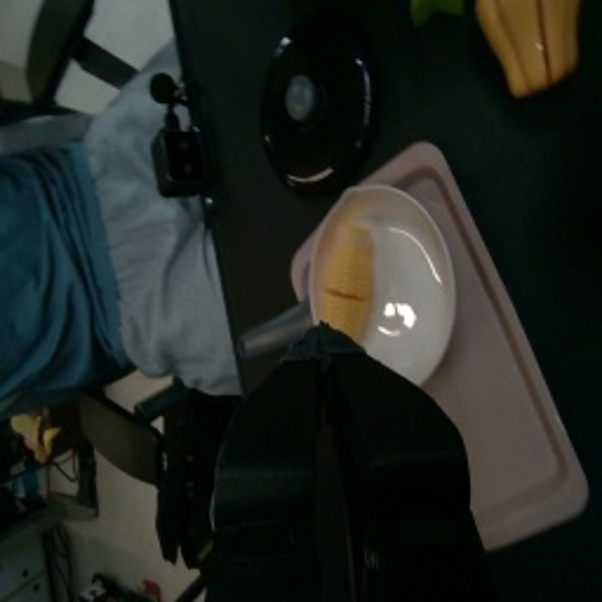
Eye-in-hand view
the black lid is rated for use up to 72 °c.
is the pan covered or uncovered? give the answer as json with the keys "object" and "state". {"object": "pan", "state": "uncovered"}
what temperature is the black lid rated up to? the black lid is rated for up to 72 °c.
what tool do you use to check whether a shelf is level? a spirit level
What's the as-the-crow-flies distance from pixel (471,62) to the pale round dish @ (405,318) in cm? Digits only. 16.0
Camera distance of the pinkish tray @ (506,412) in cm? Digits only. 28.4
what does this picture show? a dark gripper over a white pan holding a piece of yellow corn, set on a pinkish tray on a dark table.
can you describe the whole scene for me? a dark gripper reaches over a dark table toward a white pan with a yellow toy-like corn in it, resting on a pinkish tray. a black lid lies nearby, along with part of an orange-yellow object and something green at the top edge. on the left there's a person in blue and grey clothes, with chairs and some clutter in the background.
